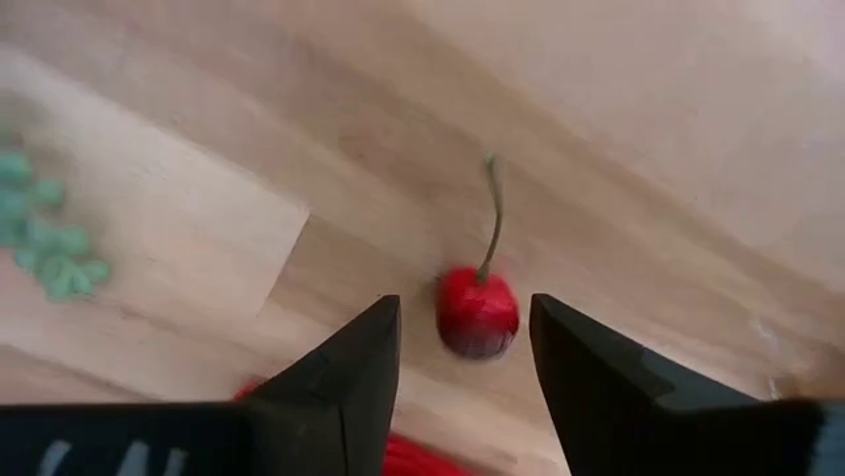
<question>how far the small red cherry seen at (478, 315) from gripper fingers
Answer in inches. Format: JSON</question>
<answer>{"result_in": 0.2}</answer>
